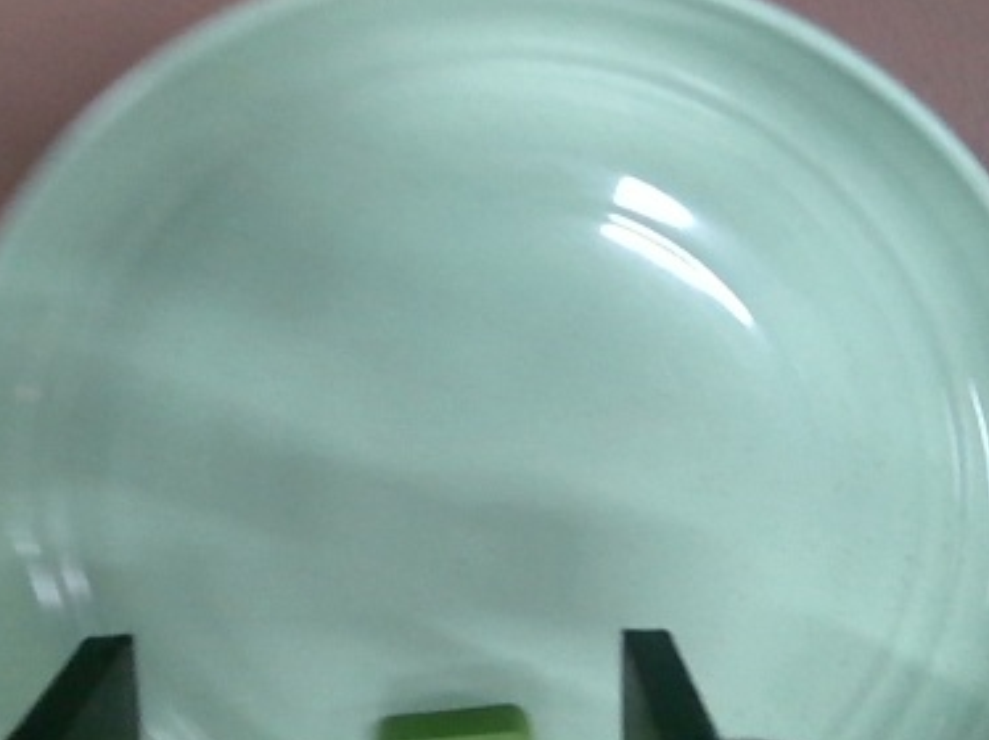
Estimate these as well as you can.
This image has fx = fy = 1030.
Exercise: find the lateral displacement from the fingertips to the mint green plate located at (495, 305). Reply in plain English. Roughly 2.0 cm to the right for the mint green plate located at (495, 305).
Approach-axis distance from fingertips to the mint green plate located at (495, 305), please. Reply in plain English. The mint green plate located at (495, 305): 3.2 cm.
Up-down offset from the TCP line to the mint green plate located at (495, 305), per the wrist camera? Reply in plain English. That's 5.5 cm up, gripper frame.
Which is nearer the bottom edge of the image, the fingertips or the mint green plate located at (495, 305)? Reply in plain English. The fingertips are closer to the bottom edge than the mint green plate located at (495, 305).
